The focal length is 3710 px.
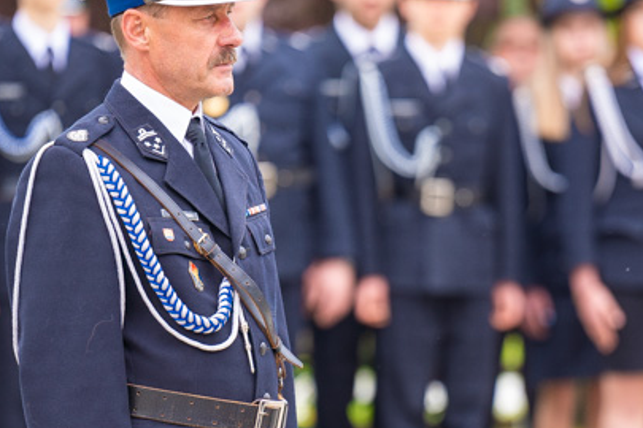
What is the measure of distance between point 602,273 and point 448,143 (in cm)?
91

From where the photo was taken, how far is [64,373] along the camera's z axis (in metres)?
6.78

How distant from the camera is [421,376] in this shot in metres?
15.5

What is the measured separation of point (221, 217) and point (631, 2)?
342 inches

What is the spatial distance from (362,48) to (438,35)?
0.74 m

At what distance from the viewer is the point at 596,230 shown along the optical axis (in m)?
15.7

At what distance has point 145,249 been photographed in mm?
6962

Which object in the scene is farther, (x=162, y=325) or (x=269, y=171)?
(x=269, y=171)

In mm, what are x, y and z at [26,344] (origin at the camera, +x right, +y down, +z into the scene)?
(-547, 243, 6877)

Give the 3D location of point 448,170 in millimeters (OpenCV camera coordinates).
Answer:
(526, -181, 15368)

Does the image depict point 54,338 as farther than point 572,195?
No

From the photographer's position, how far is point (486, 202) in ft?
51.4

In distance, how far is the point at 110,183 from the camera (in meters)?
6.97

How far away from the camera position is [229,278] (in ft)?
23.6

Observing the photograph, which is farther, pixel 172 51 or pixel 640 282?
pixel 640 282

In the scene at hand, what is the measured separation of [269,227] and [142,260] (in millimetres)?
846

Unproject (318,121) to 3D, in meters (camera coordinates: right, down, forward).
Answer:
(-0.01, -0.39, 15.68)

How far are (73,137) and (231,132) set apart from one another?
3.23 feet

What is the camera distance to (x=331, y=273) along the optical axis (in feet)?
50.5

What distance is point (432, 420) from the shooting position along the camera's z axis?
2233cm

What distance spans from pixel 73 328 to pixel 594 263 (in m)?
8.90
